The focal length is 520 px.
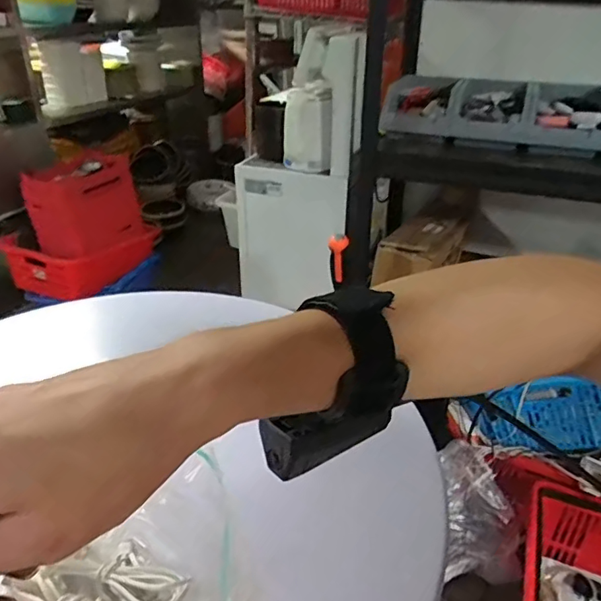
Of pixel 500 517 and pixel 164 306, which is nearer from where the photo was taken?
pixel 164 306

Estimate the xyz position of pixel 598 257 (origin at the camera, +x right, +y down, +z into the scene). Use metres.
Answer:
(0.886, -0.129, 1.545)

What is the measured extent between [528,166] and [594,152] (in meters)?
0.15

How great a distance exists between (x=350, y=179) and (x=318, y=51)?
0.28m

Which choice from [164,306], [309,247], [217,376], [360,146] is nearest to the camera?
[217,376]

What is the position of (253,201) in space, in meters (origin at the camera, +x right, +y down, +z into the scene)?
(-0.117, -0.249, 1.304)

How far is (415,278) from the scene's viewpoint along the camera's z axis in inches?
10.18

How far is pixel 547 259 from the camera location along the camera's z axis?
0.937 feet

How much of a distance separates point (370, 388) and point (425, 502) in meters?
0.22

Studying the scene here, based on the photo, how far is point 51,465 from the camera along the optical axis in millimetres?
180

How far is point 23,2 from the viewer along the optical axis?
214.9 centimetres

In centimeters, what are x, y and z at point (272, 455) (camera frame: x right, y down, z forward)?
(-1.5, 8.1, 27.2)

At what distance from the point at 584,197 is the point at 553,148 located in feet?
0.44

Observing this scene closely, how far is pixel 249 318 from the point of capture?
0.69m

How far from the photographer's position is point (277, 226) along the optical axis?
1.29 m

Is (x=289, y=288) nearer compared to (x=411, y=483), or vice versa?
(x=411, y=483)

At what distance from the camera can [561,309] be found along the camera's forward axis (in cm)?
26.2

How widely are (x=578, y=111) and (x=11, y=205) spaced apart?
78.57 inches

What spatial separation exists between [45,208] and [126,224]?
285 millimetres

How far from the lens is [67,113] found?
94.29 inches

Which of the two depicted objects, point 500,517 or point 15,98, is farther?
point 15,98

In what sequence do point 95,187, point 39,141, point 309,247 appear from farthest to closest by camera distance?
point 39,141 > point 95,187 > point 309,247

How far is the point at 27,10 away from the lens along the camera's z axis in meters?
2.23
